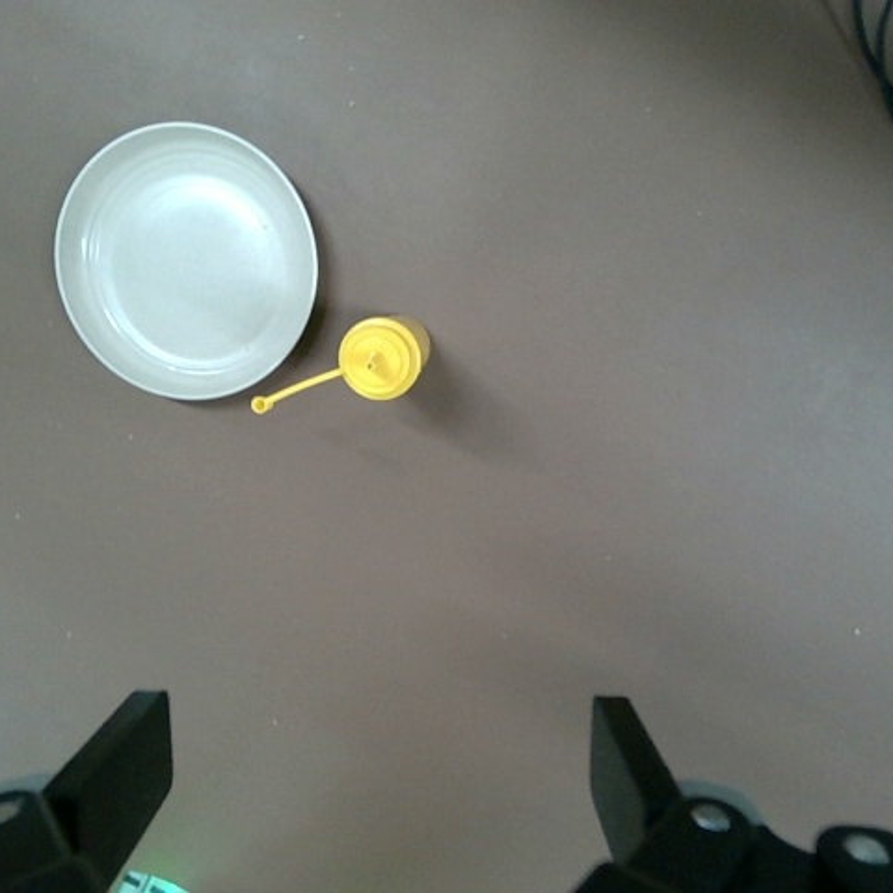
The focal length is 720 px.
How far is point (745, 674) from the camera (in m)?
0.585
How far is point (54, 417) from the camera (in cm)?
58.1
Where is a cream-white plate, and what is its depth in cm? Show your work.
Location: (183, 242)
Edge pixels: (186, 123), (186, 399)
Apparent span = 399 - 123 = 276 px
Actual span: about 19.8 cm
Distance from the camera = focal length * actual span / apparent span = 720 * 19.8 / 276 = 51.7 cm
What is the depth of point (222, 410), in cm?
57.1
